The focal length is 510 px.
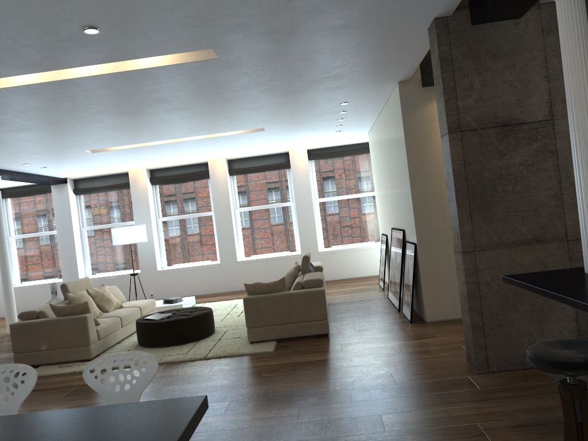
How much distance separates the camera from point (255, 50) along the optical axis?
4512 mm

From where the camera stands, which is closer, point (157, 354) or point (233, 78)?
point (233, 78)

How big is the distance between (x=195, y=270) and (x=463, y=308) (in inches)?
315

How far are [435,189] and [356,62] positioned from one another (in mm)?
1961

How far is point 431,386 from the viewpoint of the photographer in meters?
4.09

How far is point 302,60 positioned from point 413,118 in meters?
1.95

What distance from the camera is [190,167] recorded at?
38.7 ft

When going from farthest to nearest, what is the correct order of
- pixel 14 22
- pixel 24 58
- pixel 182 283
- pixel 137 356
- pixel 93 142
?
pixel 182 283 > pixel 93 142 > pixel 24 58 > pixel 14 22 > pixel 137 356

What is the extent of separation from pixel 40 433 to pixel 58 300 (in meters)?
9.90

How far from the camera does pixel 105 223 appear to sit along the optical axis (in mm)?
11992

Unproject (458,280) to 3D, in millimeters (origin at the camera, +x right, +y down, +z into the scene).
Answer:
(1449, 528, 4484)

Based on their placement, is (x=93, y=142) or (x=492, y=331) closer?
(x=492, y=331)

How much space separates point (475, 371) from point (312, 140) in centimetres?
682

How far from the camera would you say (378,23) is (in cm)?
422

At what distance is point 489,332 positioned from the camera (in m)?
4.25

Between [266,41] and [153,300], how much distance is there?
18.8ft

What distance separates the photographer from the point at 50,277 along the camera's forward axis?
39.5ft

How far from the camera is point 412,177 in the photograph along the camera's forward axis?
20.6ft

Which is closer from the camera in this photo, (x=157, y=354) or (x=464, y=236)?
(x=464, y=236)

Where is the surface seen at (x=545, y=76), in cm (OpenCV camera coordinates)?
(207, -119, 420)

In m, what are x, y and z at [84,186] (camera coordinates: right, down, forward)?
(-4.91, -0.79, 11.91)

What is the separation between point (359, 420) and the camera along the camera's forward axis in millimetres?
3611

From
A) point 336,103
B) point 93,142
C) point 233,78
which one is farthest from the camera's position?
point 93,142
